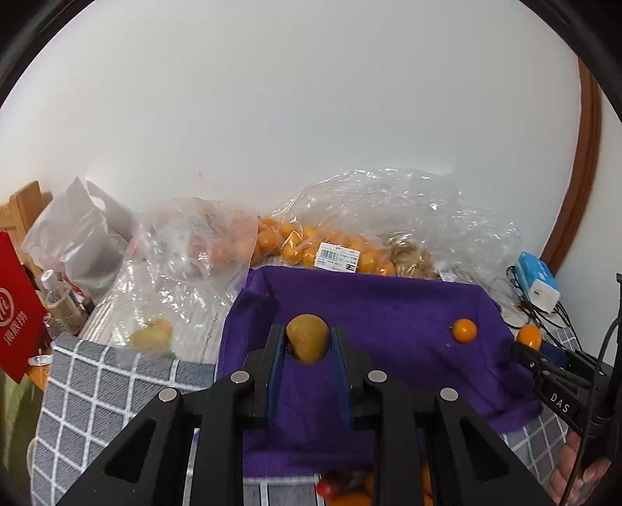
Question: Please verify whether the lens is less than 78 mm from the spot at 293,327. True or false?
Answer: false

Question: Find the depth of the brown kiwi at 307,338. Measure in mm.
Answer: approx. 112 mm

Question: Give the pixel coordinates of a purple cloth.
Answer: 373,311

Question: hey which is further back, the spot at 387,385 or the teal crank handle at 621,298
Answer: can't see any teal crank handle

